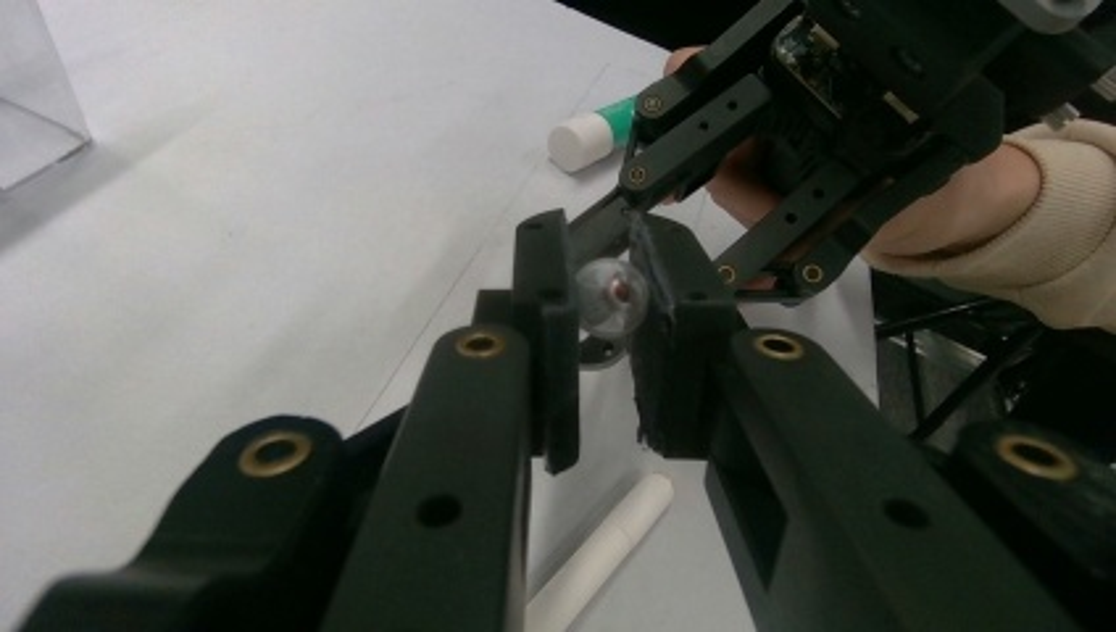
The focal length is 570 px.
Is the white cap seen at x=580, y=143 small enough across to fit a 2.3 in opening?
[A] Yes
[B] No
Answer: [A]
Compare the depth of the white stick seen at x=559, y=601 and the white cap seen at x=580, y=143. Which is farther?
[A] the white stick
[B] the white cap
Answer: [B]
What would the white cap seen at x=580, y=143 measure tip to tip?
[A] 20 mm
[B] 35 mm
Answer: [B]
